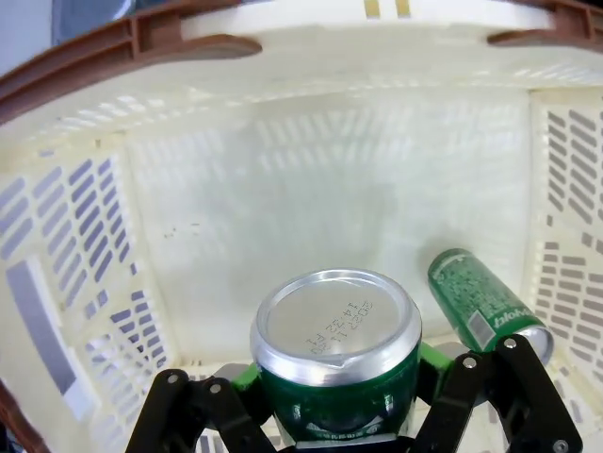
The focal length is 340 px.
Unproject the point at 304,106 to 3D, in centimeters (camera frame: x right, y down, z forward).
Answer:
(-0.2, -10.5, 24.7)

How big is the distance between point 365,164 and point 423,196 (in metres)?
0.056

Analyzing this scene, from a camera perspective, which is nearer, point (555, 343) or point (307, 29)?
point (307, 29)

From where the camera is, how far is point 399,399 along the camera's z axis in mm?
101

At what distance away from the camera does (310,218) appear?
0.277 meters

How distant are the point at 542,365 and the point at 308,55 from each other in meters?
0.123

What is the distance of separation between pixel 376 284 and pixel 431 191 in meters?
0.174

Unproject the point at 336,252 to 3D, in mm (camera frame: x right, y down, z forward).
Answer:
(25, 8, 286)

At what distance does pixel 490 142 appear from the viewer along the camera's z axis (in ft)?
0.826

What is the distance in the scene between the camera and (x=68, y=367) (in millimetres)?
163

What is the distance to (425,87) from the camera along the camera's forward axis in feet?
0.779

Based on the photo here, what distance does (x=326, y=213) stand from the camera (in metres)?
0.275

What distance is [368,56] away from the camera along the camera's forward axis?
4.17 inches

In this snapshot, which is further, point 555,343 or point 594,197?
point 555,343

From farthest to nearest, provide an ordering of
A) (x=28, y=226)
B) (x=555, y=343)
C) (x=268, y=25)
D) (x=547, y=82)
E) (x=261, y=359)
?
(x=555, y=343) → (x=547, y=82) → (x=28, y=226) → (x=261, y=359) → (x=268, y=25)

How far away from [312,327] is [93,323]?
17.4 cm

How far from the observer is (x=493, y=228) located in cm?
27.7

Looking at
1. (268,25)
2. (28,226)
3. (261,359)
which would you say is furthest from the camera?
(28,226)

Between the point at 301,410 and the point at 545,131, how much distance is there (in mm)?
285

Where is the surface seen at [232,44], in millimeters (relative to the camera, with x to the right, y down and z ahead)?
(-17, -46, 69)

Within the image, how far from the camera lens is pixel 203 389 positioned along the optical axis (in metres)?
0.102

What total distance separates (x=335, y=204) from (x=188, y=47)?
0.699ft

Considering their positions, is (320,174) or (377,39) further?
(320,174)
